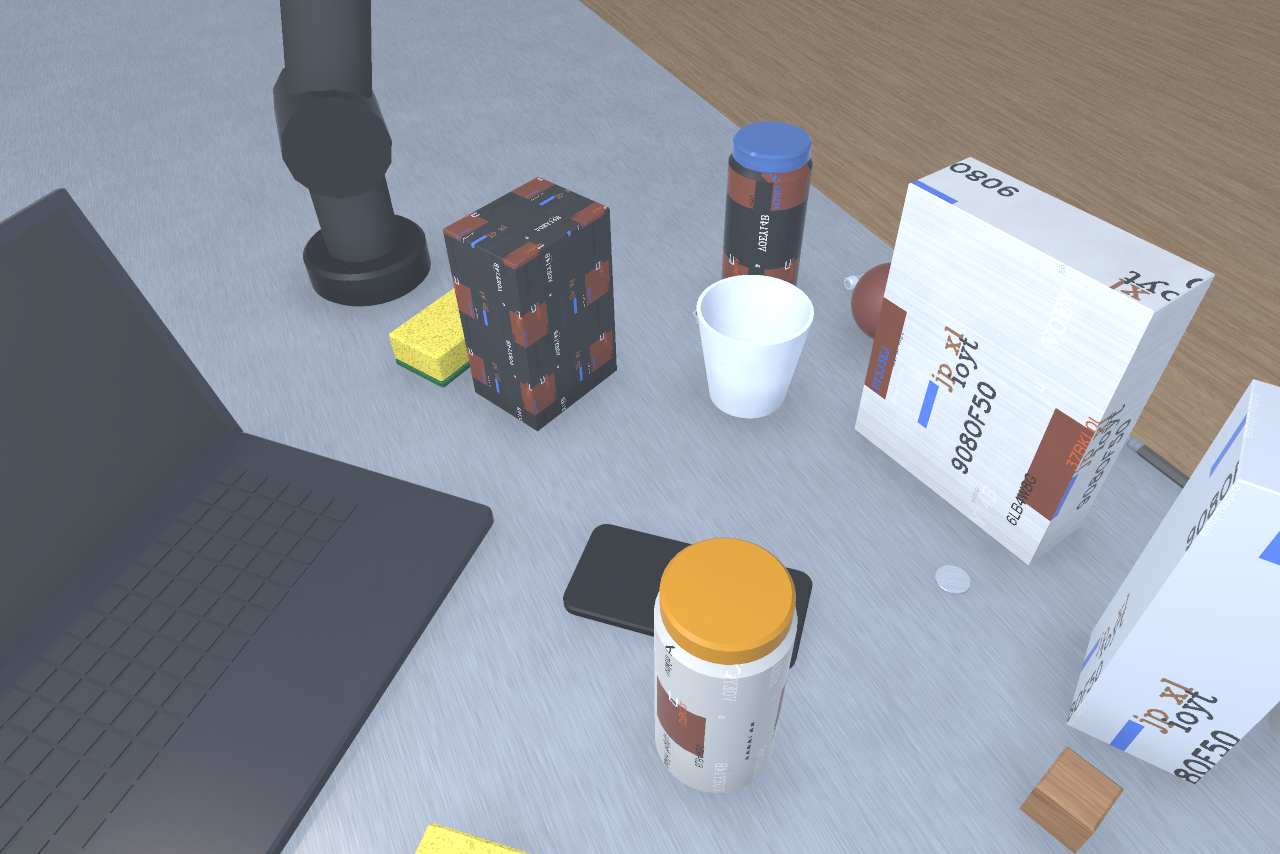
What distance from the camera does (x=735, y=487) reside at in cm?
62.8

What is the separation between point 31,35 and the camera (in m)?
1.28

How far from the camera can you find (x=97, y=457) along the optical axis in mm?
564

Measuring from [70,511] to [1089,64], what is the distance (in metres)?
2.99

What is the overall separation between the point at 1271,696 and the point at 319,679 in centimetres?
49.5

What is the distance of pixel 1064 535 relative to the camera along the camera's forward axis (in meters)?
0.58

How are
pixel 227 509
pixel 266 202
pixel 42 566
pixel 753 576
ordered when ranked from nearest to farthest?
pixel 753 576 → pixel 42 566 → pixel 227 509 → pixel 266 202

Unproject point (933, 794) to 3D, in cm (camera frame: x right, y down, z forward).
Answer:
(15.8, 19.8, 46.9)

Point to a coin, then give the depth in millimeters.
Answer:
[952, 579], 566 millimeters

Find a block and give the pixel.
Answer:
(1071, 799)

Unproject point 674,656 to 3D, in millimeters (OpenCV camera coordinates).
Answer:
(15, 103, 389)

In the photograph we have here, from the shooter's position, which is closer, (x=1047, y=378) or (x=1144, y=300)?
(x=1144, y=300)

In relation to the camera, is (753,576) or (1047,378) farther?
(1047,378)

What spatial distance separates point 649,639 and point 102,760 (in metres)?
0.31

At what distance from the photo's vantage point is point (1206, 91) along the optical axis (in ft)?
8.30

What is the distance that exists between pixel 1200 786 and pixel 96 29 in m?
1.58

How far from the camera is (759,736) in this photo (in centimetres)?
43.2

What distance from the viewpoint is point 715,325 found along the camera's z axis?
2.234 ft

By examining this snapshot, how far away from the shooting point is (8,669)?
1.701 feet
